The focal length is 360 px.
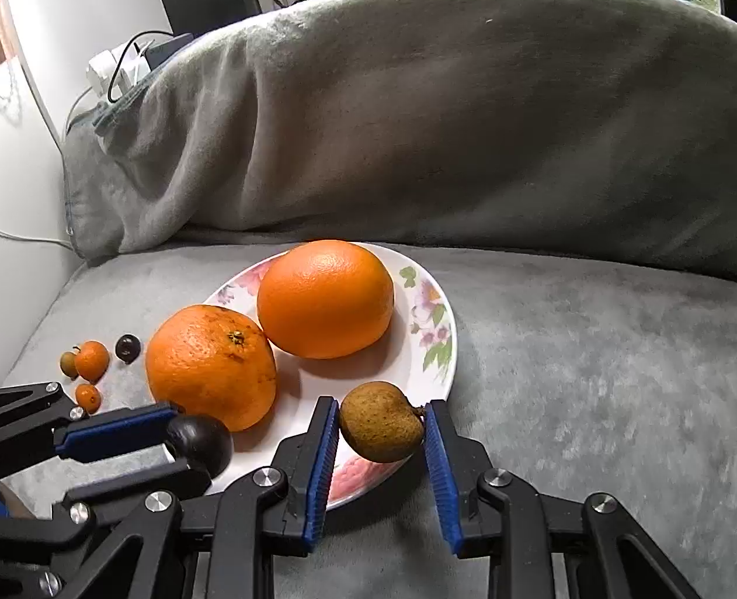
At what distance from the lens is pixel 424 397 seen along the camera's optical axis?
0.513ft

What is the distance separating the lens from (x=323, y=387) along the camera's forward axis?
196 millimetres

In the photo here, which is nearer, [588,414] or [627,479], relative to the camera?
[627,479]

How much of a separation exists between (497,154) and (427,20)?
0.09 metres

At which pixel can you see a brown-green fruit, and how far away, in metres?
(381,421), 0.108 metres

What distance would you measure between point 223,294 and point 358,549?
0.18 meters

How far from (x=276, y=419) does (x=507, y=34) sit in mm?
249

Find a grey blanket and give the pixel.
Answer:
(462, 124)

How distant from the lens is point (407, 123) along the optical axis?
0.669 ft

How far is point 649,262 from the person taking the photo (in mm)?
200

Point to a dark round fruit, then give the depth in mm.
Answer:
(201,443), 108 mm

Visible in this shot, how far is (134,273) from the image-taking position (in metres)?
0.36

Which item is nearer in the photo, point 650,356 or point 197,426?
point 197,426

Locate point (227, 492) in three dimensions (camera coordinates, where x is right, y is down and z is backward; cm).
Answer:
(-3.2, 4.3, -6.8)

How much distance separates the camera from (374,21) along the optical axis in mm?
165

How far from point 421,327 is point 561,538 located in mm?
136

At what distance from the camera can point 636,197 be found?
0.18 m

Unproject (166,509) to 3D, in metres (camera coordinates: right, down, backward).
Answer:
(-0.045, 0.045, -0.060)

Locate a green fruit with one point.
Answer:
(65, 361)

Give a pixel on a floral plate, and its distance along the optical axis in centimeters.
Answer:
(435, 352), 17.1 centimeters

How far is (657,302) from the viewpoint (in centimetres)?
17.9

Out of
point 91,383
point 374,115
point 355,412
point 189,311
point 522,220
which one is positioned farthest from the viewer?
point 91,383
